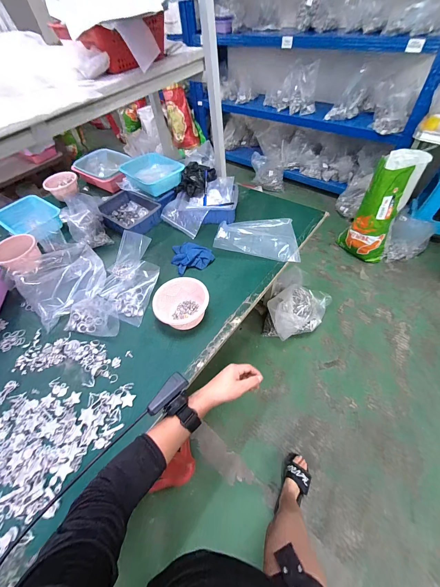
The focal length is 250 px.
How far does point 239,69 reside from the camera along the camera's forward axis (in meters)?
1.962

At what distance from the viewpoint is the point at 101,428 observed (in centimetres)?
55.6

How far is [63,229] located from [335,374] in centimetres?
137.2

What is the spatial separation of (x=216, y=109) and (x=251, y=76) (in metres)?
1.587

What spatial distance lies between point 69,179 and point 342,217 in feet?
5.693

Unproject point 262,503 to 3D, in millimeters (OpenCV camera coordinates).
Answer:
(164, 816, 962)

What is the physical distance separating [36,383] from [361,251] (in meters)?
1.716

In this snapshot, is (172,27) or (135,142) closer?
(135,142)

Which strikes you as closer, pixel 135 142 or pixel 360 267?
pixel 135 142

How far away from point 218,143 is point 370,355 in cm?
121.2

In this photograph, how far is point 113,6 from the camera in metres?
0.679

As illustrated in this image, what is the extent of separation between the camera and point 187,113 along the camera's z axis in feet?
7.477

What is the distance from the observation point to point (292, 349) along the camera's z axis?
1.306 m

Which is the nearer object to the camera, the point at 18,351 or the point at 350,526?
the point at 18,351

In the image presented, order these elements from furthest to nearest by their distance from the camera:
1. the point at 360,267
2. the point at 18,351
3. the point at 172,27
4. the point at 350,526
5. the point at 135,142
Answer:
1. the point at 172,27
2. the point at 360,267
3. the point at 135,142
4. the point at 350,526
5. the point at 18,351

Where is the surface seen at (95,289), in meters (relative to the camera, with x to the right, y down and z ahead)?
(-0.392, -0.014, 0.782)

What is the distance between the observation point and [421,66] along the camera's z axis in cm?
131.2

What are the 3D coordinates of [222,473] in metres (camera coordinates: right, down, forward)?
(0.009, 0.760, 1.043)

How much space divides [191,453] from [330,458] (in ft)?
1.924

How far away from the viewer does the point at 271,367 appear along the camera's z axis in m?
1.246

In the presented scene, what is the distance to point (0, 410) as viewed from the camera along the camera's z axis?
1.945 feet

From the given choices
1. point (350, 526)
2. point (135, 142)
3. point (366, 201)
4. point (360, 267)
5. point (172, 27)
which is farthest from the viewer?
point (172, 27)

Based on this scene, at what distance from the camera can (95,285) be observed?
0.789 m
